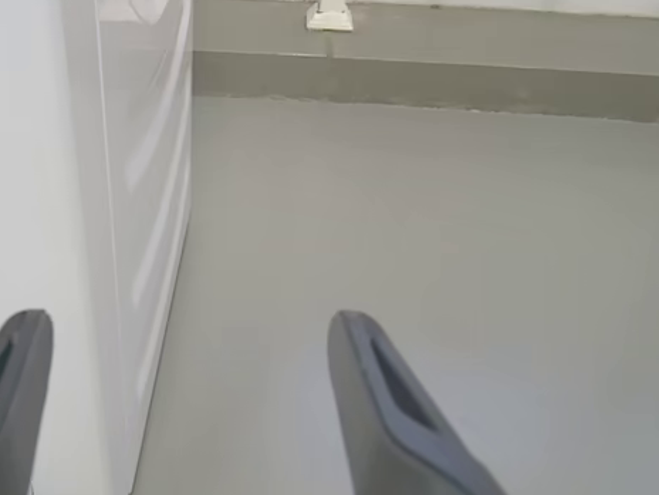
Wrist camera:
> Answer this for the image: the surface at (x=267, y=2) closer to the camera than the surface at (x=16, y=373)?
No
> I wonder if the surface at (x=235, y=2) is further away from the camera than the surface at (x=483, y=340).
Yes
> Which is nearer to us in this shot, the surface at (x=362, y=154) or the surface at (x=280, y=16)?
The surface at (x=362, y=154)
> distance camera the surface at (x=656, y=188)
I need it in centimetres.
89.9 cm
